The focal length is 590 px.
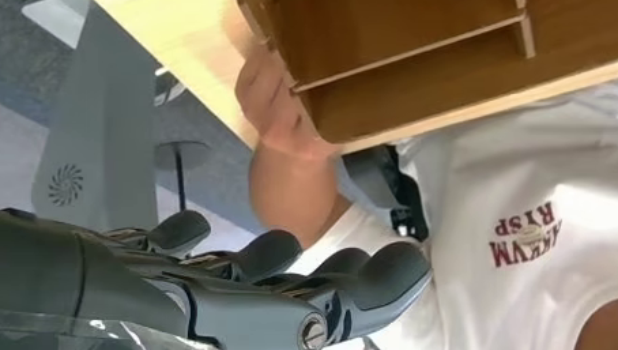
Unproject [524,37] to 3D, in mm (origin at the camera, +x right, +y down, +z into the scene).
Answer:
(86, -55, 239)

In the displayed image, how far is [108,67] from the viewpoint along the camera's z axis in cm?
124.9

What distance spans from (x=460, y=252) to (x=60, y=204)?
816 mm

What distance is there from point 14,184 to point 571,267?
2.215 metres

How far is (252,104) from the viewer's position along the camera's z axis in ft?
1.343

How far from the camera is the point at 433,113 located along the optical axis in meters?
0.256

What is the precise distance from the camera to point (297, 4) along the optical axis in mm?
266

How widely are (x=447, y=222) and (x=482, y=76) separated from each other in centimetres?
55.9

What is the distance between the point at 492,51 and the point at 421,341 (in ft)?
1.840

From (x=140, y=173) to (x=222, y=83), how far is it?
887 mm

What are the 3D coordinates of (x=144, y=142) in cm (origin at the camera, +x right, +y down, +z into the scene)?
(-38.4, -7.7, 134.3)

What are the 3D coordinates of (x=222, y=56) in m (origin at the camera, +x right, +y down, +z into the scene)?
(-0.065, -0.089, 0.432)

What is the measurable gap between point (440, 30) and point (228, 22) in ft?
0.636

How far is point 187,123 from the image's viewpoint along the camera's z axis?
85.06 inches

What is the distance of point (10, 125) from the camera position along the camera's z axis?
1900 mm

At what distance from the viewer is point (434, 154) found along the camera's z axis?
87.0 cm

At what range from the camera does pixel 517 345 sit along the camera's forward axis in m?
0.730

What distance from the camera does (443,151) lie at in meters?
0.857
